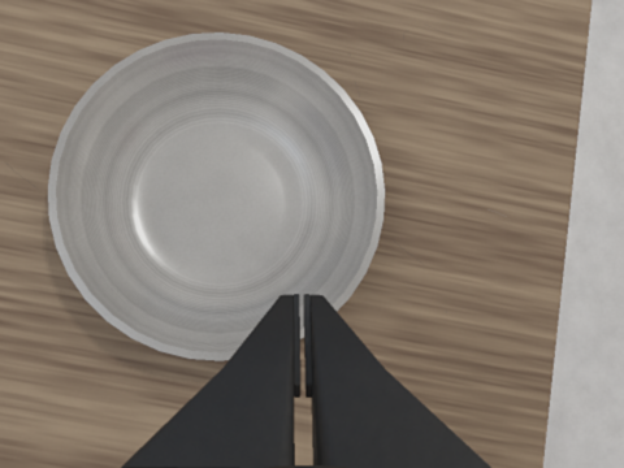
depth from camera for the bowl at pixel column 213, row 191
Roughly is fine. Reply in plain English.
The camera is separated from the bowl at pixel column 213, row 191 by 26 cm.
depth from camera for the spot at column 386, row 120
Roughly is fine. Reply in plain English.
The camera is separated from the spot at column 386, row 120 by 28 cm.
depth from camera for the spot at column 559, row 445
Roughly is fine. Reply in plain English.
The camera is separated from the spot at column 559, row 445 by 116 cm.
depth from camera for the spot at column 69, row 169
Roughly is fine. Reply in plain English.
The camera is separated from the spot at column 69, row 169 by 24 cm.
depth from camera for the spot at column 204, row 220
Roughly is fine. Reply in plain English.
The camera is separated from the spot at column 204, row 220 by 26 cm.
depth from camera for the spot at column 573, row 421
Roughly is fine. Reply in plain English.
The camera is separated from the spot at column 573, row 421 by 117 cm.
